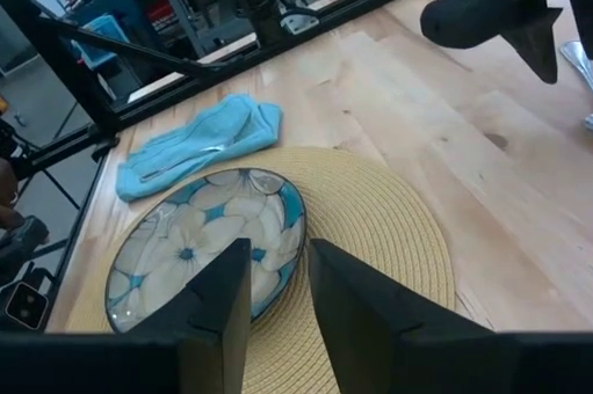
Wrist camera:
Tell me whether the hand should shift up or down, as the wrist camera sees it, to point at the silver spoon at [572, 56].
Answer: Up
Left/right offset of the plate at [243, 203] with respect to the end effector, in centimetres?
Answer: Left by 1.2 cm
How far from the tips of my gripper is the round tan woven placemat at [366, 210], in centimetres?
Answer: Roughly 25.2 cm
Do I correct left or right to get aligned with the silver spoon at [572, 56]?
Answer: Right
